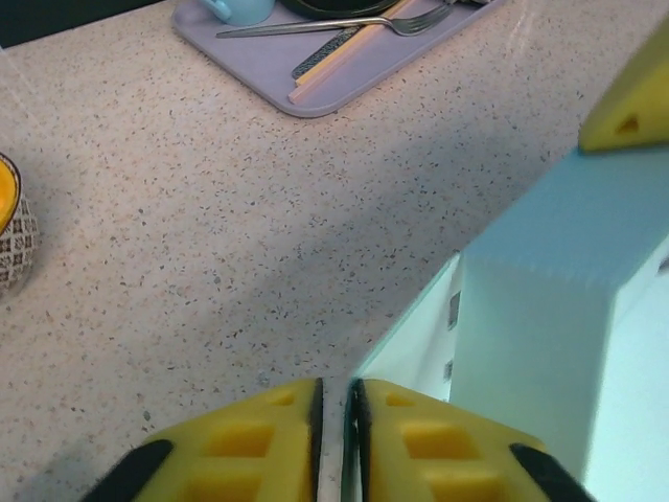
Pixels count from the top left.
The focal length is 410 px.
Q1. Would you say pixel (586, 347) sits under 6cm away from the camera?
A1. No.

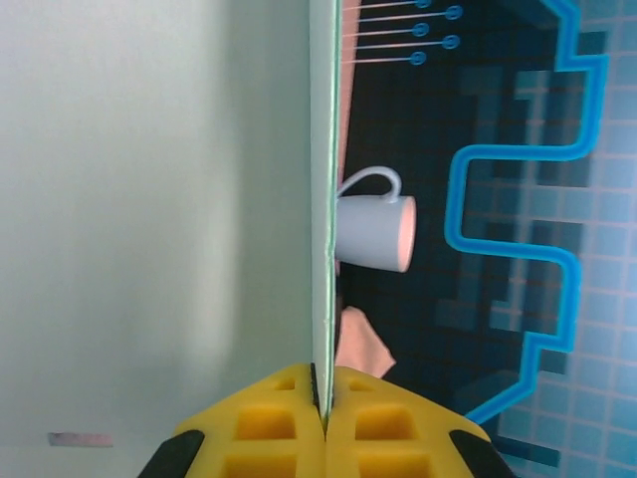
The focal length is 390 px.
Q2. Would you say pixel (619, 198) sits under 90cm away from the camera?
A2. Yes.

